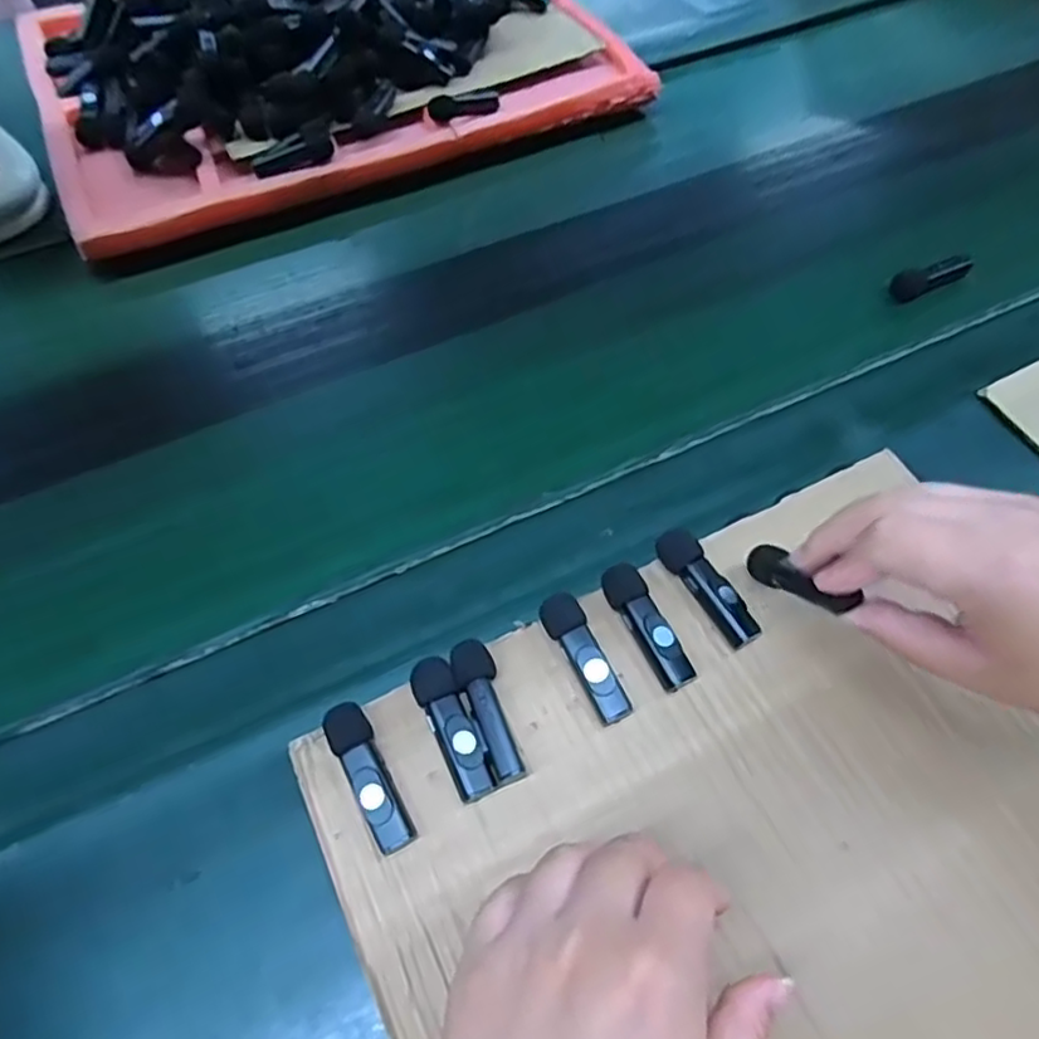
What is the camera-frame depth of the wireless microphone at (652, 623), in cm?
35.5
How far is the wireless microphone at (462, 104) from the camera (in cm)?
62.2
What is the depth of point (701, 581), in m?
0.35
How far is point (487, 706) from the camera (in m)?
0.33
